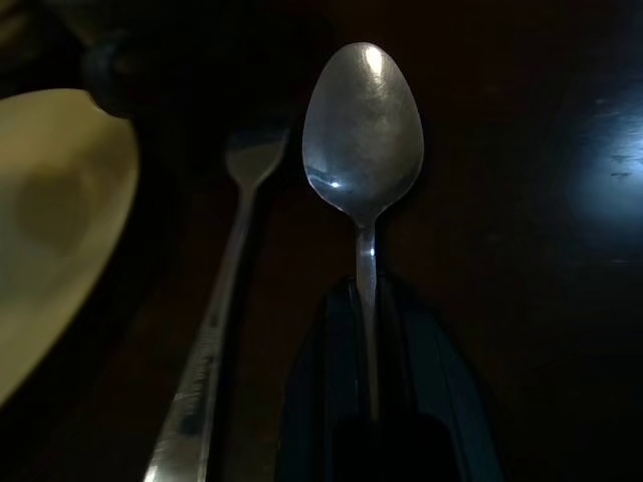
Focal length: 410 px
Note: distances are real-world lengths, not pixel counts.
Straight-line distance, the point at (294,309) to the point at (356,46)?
Estimated: 82 millimetres.

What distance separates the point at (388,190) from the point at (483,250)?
approx 31 millimetres

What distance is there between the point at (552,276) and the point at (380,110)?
I'd say 64 millimetres.

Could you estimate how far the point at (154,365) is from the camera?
Approximately 114 millimetres.

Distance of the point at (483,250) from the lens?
About 110 millimetres from the camera.

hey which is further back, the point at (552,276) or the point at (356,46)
The point at (356,46), by depth.

